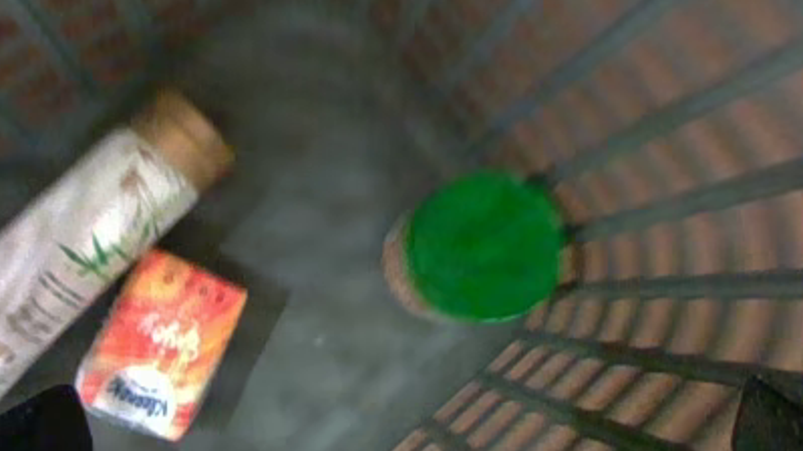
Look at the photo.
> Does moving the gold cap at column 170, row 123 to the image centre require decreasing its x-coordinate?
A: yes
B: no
B
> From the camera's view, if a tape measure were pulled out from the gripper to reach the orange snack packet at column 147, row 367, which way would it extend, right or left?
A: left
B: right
A
